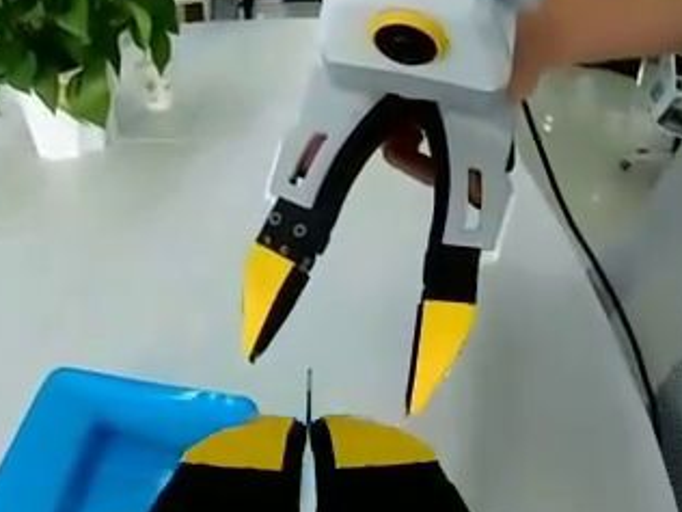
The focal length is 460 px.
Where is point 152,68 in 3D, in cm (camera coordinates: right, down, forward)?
(-29.7, -29.4, 63.3)

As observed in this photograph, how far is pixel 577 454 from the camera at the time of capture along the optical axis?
0.771 ft

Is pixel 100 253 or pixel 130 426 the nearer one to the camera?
pixel 130 426

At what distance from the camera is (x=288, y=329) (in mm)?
323

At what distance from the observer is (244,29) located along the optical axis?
1367mm

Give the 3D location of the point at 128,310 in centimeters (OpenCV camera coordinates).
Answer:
(-16.4, 4.5, 32.7)

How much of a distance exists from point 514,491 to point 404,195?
0.324 m

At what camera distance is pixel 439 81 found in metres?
0.165

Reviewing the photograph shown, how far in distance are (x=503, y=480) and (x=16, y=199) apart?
1.892 feet

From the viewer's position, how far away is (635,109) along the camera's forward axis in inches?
132.63

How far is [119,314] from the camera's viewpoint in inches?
12.76

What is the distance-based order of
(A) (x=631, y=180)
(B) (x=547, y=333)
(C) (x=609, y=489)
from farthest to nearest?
1. (A) (x=631, y=180)
2. (B) (x=547, y=333)
3. (C) (x=609, y=489)

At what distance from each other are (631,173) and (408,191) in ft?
8.371

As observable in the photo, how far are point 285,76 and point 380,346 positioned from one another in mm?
688

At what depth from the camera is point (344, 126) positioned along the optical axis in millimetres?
192

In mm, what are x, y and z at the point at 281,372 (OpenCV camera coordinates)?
(-38, 77, 291)

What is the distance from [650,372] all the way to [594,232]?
1.830 m

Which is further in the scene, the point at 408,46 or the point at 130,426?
the point at 130,426

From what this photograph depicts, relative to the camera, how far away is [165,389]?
0.214m

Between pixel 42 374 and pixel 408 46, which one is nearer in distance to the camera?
pixel 408 46

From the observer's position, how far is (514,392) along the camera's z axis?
0.278 meters

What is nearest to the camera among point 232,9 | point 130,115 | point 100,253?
point 100,253

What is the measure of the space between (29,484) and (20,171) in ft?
1.674
